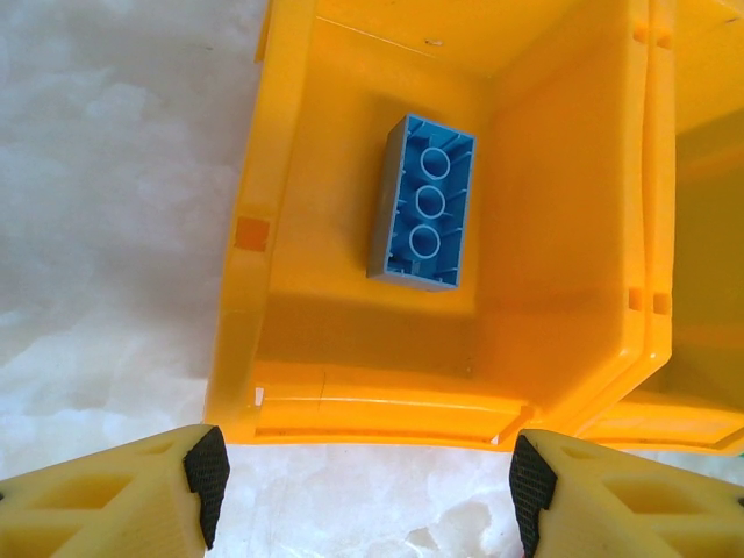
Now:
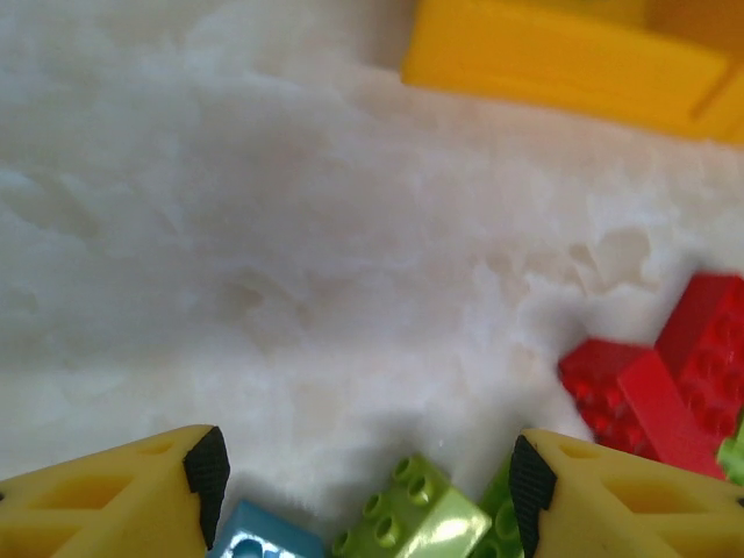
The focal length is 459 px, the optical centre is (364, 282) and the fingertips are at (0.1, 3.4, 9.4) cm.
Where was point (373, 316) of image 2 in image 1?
out of view
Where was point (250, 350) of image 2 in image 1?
out of view
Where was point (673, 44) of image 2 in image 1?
[472, 401]
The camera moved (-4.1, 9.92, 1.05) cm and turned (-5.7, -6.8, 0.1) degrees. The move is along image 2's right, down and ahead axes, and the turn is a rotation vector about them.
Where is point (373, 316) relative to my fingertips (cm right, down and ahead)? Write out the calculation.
In image 1: out of view, so can't triangulate
Estimated depth ≈ 16.6 cm
Right of the camera = (x - centre x) · depth / focal length = (373 - 364) · 16.6 / 459 = 0.3 cm
Down from the camera = (y - centre y) · depth / focal length = (316 - 282) · 16.6 / 459 = 1.2 cm
From the fingertips = (right, down, depth) - fingertips = (0.3, 1.2, 16.6) - (0.1, 3.4, 9.4) = (0.2, -2.2, 7.2) cm
Between the fingers? no
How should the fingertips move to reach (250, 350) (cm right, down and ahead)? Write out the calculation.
In image 1: out of view, so can't triangulate
Estimated depth ≈ 15.6 cm
Right of the camera = (x - centre x) · depth / focal length = (250 - 364) · 15.6 / 459 = -3.9 cm
Down from the camera = (y - centre y) · depth / focal length = (350 - 282) · 15.6 / 459 = 2.3 cm
From the fingertips = (right, down, depth) - fingertips = (-3.9, 2.3, 15.6) - (0.1, 3.4, 9.4) = (-4.0, -1.1, 6.2) cm
Between the fingers? no
